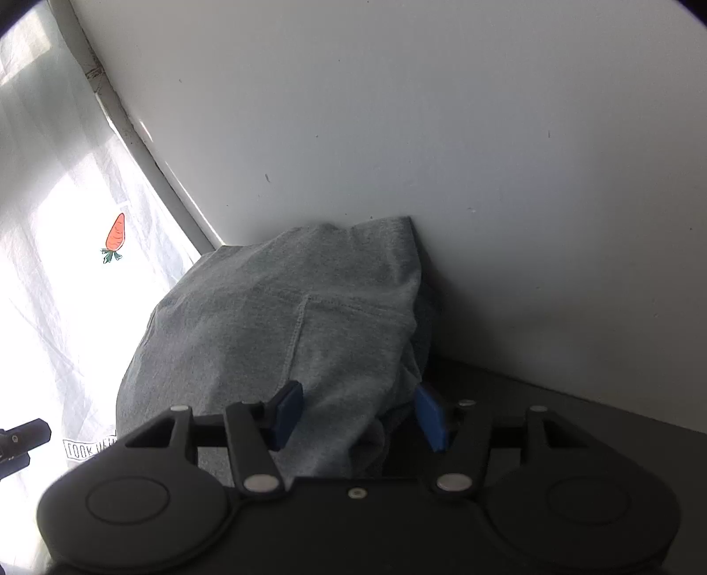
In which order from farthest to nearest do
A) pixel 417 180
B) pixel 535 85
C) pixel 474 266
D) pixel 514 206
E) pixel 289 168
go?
1. pixel 289 168
2. pixel 474 266
3. pixel 417 180
4. pixel 514 206
5. pixel 535 85

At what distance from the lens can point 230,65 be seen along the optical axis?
0.182m

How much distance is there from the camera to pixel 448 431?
0.088 meters

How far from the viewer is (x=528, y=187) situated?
145 millimetres

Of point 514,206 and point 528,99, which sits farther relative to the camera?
point 514,206

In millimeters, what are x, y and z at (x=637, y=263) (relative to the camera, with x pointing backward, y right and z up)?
(-128, 146, 23)

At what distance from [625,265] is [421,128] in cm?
13.3

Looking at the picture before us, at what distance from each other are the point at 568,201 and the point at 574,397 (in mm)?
177

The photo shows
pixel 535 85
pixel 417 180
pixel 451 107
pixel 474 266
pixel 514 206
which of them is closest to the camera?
pixel 535 85

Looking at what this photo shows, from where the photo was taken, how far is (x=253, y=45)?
160mm

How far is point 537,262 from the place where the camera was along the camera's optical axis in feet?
0.572

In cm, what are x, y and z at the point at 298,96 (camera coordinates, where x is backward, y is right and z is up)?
(-18.0, -4.0, 13.6)

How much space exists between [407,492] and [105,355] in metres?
0.494

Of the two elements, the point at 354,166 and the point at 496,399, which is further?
the point at 496,399

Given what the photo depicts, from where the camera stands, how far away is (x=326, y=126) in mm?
190

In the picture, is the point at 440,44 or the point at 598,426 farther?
the point at 598,426

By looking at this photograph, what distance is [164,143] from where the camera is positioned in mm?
318

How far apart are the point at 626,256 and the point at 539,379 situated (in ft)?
0.486

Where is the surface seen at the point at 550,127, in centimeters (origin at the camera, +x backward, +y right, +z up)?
(-11.5, 8.6, 8.1)

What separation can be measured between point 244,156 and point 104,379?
0.382 meters

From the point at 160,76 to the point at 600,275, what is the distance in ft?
1.315

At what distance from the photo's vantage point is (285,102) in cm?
18.9

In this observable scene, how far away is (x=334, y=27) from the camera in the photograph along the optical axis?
0.422 ft
